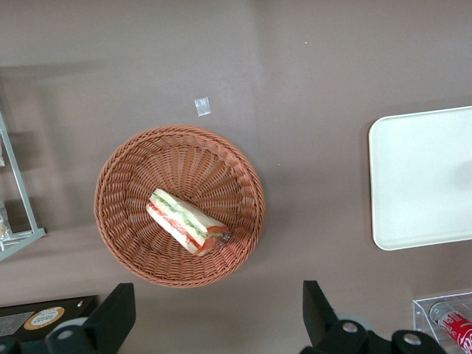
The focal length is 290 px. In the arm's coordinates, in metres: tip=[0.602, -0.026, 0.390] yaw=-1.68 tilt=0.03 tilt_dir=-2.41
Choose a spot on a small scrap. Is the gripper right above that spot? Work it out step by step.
Small scrap: pixel (203, 107)
Going straight down, the gripper lands at: (225, 171)
Gap right in the picture ≈ -0.038 m
Gap up in the picture ≈ 0.118 m
Picture right, in the arm's axes = (cos(yaw), sin(yaw)) = (cos(-1.68), sin(-1.68)) = (-0.109, -0.994)
Picture up, in the arm's axes = (-sin(yaw), cos(yaw)) = (0.994, -0.109)
Move = gap right · picture right + gap up · picture up = -0.038 · (-0.109, -0.994) + 0.118 · (0.994, -0.109) = (0.121, 0.025) m
Goal = tip + move = (0.602, -0.026) + (0.121, 0.025) = (0.723, -0.001) m
Length of the move = √(0.121² + 0.025²) = 0.124 m
Lined up (within 0.02 m)? 0.124 ≥ 0.02, so no
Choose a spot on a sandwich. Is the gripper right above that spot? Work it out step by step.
Sandwich: pixel (188, 222)
Going straight down, the gripper lands at: (225, 171)
Gap right in the picture ≈ -0.059 m
Gap up in the picture ≈ -0.067 m
Picture right, in the arm's axes = (cos(yaw), sin(yaw)) = (cos(-1.68), sin(-1.68)) = (-0.109, -0.994)
Picture up, in the arm's axes = (-sin(yaw), cos(yaw)) = (0.994, -0.109)
Move = gap right · picture right + gap up · picture up = -0.059 · (-0.109, -0.994) + (-0.067) · (0.994, -0.109) = (-0.060, 0.066) m
Goal = tip + move = (0.602, -0.026) + (-0.060, 0.066) = (0.542, 0.040) m
Length of the move = √((-0.060)² + 0.066²) = 0.089 m
Lined up (within 0.02 m)? 0.089 ≥ 0.02, so no
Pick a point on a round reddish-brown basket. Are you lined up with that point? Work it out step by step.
Round reddish-brown basket: pixel (119, 244)
Going straight down, the gripper lands at: (225, 171)
Gap right in the picture ≈ -0.195 m
Gap up in the picture ≈ -0.125 m
Picture right, in the arm's axes = (cos(yaw), sin(yaw)) = (cos(-1.68), sin(-1.68)) = (-0.109, -0.994)
Picture up, in the arm's axes = (-sin(yaw), cos(yaw)) = (0.994, -0.109)
Move = gap right · picture right + gap up · picture up = -0.195 · (-0.109, -0.994) + (-0.125) · (0.994, -0.109) = (-0.103, 0.207) m
Goal = tip + move = (0.602, -0.026) + (-0.103, 0.207) = (0.499, 0.181) m
Length of the move = √((-0.103)² + 0.207²) = 0.231 m
Lined up (within 0.02 m)? 0.231 ≥ 0.02, so no
